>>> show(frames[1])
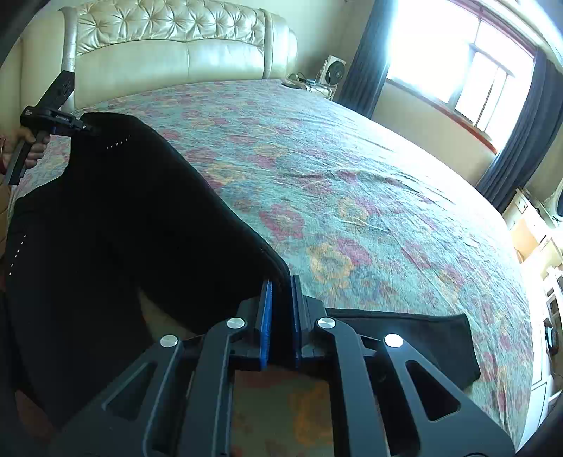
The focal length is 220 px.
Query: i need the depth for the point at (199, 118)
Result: 0.566 m
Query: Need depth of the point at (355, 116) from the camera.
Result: 1.096 m
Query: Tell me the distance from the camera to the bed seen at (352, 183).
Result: 0.487 m
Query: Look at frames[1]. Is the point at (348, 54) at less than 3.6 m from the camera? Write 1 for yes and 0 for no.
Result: 1
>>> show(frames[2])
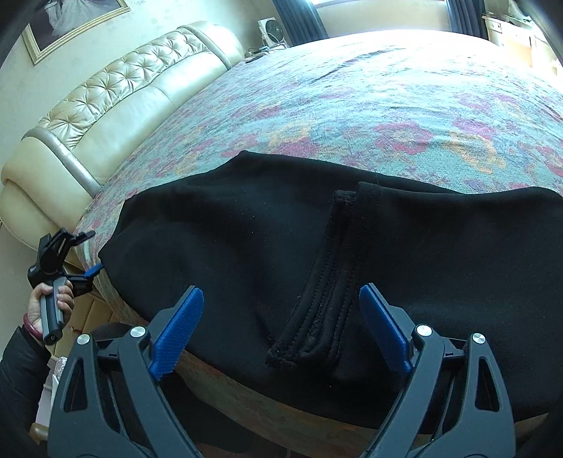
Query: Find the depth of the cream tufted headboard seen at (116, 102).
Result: 0.726 m
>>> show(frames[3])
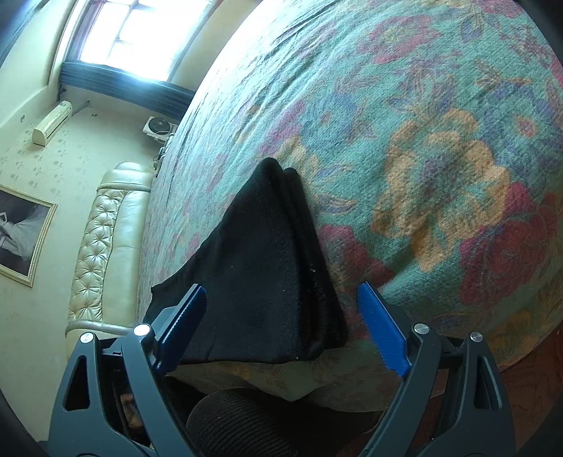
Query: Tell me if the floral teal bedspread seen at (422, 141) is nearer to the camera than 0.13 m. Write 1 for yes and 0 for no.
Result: 1
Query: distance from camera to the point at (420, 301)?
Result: 0.082 m
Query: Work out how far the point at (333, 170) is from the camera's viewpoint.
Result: 0.140 m
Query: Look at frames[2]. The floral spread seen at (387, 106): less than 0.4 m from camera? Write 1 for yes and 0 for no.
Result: 1
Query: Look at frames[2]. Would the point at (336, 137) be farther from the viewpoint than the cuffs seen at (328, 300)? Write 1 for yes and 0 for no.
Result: 1
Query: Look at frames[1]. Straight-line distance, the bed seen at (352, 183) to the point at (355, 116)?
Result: 0.866 m
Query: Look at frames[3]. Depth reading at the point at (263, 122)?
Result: 0.245 m
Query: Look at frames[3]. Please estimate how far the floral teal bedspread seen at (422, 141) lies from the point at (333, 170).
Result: 0.064 m
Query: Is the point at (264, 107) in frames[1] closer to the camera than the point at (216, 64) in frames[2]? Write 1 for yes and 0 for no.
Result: 1
